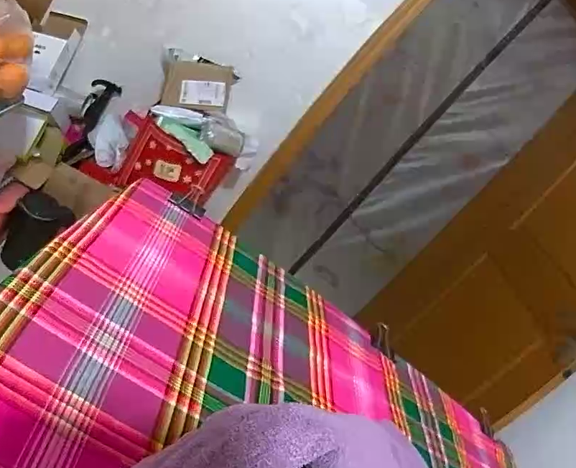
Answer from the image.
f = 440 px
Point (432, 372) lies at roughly 1.4 m from the camera.
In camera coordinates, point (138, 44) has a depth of 1.3 m.
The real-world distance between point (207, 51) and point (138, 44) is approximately 0.2 m.
